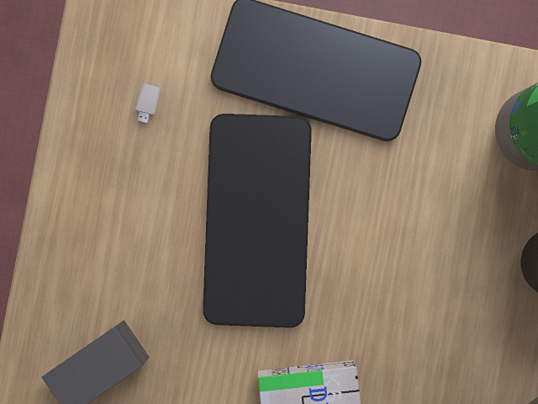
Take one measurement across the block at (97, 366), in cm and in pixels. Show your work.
Real size ≈ 6.8 cm
Opposite edges: (54, 396), (137, 340)
Size in the image = √((137 − 54)² + (396 − 340)²) = 100 px
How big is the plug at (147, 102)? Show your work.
Real size ≈ 2.6 cm
Opposite edges: (142, 121), (152, 86)
Size in the image = √((152 − 142)² + (121 − 86)²) = 36 px
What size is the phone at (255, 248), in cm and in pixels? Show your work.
Real size ≈ 15.1 cm
Opposite edges: (253, 326), (261, 115)
Size in the image = √((261 − 253)² + (326 − 115)²) = 211 px
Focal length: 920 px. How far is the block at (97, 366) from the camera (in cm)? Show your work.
Distance from the camera = focal length × real size / size in the image = 920 × 6.8 / 100 = 62.6 cm
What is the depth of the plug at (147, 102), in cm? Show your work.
Distance from the camera = focal length × real size / size in the image = 920 × 2.6 / 36 = 66.4 cm
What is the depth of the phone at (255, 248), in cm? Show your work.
Distance from the camera = focal length × real size / size in the image = 920 × 15.1 / 211 = 65.8 cm
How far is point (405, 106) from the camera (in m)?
0.660
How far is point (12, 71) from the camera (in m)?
1.532
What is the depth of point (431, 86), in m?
0.669
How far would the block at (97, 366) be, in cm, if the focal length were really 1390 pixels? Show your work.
Distance from the camera = focal length × real size / size in the image = 1390 × 6.8 / 100 = 94.5 cm
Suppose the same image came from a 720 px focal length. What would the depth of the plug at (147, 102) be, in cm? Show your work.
Distance from the camera = focal length × real size / size in the image = 720 × 2.6 / 36 = 52.0 cm
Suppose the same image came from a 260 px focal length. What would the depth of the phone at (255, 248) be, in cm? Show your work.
Distance from the camera = focal length × real size / size in the image = 260 × 15.1 / 211 = 18.6 cm
